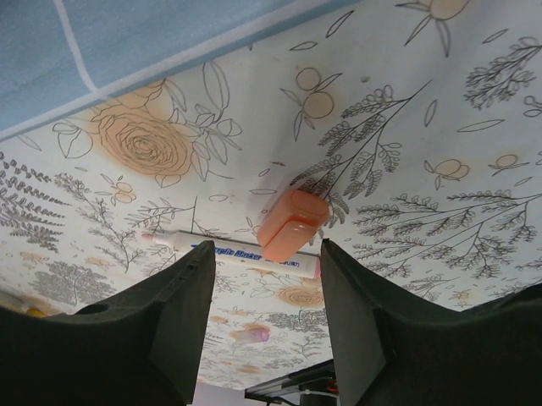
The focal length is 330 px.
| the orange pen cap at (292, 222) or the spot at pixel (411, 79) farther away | the orange pen cap at (292, 222) |
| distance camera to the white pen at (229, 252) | 7.7 inches |
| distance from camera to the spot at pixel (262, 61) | 4.2 inches |
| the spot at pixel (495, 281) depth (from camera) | 8.0 inches |
